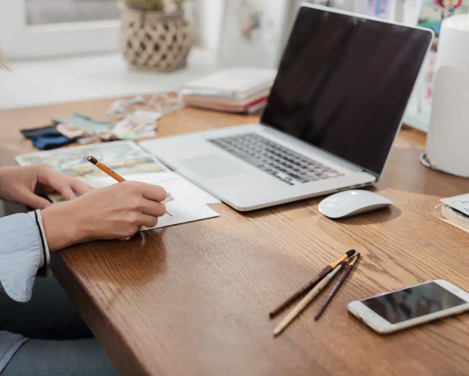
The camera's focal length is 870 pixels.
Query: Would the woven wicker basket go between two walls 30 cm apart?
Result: yes
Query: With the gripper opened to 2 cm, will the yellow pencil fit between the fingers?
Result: yes
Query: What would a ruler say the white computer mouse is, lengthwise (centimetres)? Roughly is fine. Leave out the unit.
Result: 10
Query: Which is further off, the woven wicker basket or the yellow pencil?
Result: woven wicker basket
